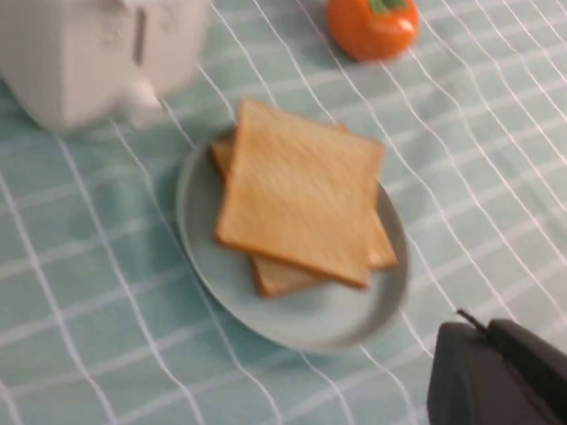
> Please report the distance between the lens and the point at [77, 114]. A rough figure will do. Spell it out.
sixteen inches
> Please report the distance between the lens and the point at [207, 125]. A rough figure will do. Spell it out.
nineteen inches
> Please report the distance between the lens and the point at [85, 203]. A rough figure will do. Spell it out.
sixteen inches
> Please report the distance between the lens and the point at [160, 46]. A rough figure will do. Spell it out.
sixteen inches
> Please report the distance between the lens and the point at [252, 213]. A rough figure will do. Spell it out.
sixteen inches
